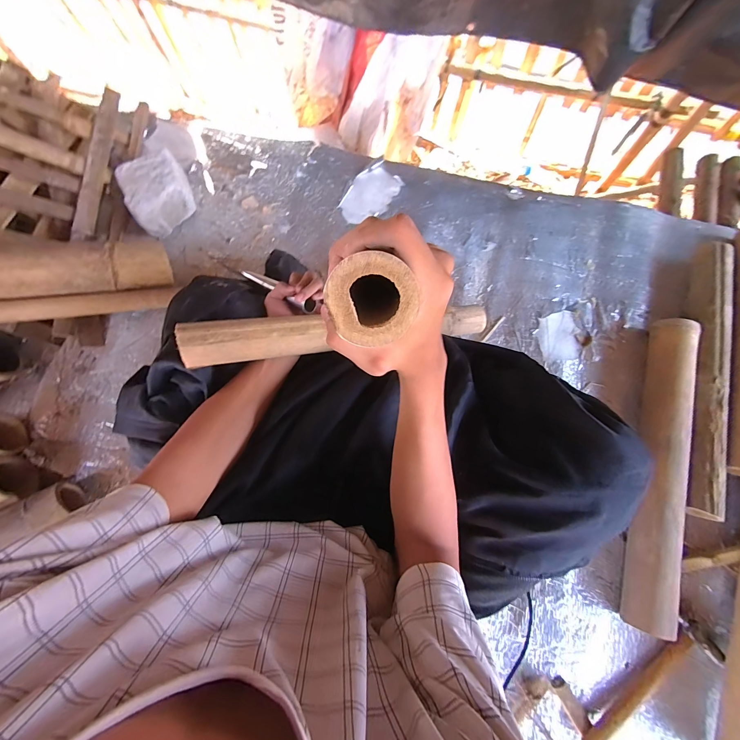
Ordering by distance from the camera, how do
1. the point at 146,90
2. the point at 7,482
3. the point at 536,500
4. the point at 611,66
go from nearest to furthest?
the point at 536,500, the point at 7,482, the point at 611,66, the point at 146,90

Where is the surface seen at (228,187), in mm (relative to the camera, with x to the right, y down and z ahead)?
(-321, -414, 736)

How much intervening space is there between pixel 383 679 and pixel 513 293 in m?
0.655

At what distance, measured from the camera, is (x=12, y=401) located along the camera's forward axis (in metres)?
0.606

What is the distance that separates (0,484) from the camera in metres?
0.526

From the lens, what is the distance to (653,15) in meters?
0.714

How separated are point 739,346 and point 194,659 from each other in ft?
3.004

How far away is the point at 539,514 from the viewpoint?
39.0 centimetres

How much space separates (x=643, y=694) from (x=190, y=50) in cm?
223.6

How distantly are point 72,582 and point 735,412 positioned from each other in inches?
35.14

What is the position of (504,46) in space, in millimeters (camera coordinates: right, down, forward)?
(416, -1004, 1008)

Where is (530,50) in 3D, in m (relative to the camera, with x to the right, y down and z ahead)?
(0.495, -0.986, 1.004)

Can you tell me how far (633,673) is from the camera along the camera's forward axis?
517 millimetres

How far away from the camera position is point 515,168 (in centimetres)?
131.1

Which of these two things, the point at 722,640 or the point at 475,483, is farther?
the point at 722,640

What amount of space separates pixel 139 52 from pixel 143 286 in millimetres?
1592

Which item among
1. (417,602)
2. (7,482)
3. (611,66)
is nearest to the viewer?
(417,602)

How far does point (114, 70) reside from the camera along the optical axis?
1.513 meters

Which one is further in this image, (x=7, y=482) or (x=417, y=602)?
(x=7, y=482)

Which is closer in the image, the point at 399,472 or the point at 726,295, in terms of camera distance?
the point at 399,472

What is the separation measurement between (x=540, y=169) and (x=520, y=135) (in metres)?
0.154

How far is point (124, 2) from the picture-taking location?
1.200 metres

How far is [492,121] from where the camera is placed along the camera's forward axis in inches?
48.68
